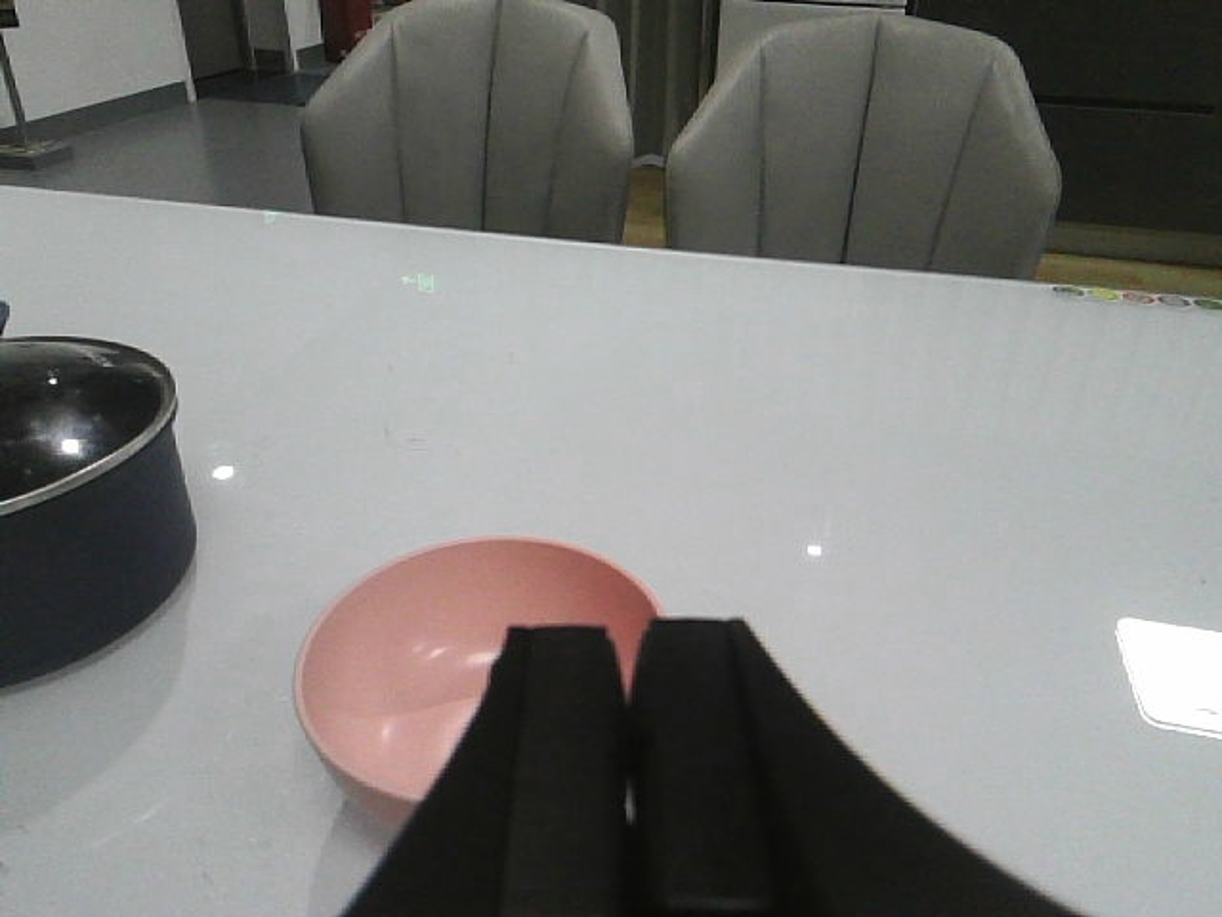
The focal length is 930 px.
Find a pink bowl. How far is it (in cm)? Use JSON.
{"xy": [392, 667], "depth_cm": 37.3}
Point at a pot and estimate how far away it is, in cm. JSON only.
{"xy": [96, 505], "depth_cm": 38.1}
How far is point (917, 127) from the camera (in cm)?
110.1
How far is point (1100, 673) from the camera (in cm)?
41.2
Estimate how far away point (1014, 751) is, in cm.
37.5
